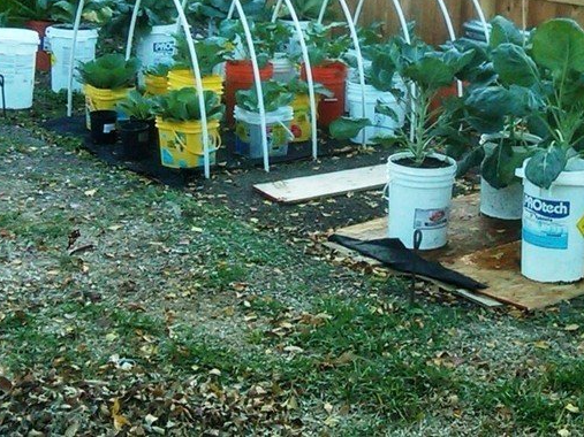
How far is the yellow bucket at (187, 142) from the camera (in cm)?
571.1
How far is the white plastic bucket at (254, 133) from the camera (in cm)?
610.2
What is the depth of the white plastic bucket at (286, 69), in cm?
686.3
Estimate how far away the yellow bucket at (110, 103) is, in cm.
635.9
